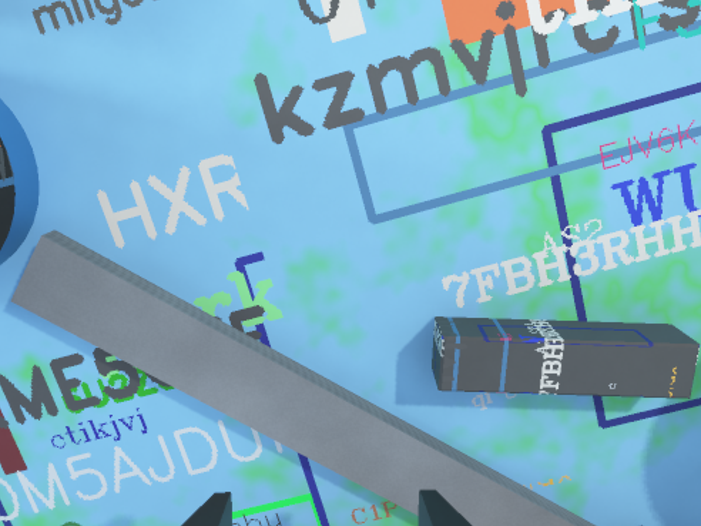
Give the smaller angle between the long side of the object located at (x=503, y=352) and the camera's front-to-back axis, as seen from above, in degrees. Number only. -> 89
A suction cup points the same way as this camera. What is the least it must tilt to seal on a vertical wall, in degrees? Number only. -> 77
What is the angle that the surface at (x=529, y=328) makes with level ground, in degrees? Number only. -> 90
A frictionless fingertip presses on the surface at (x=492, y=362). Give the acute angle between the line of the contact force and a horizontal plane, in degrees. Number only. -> 90
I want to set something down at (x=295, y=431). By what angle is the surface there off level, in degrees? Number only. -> 0
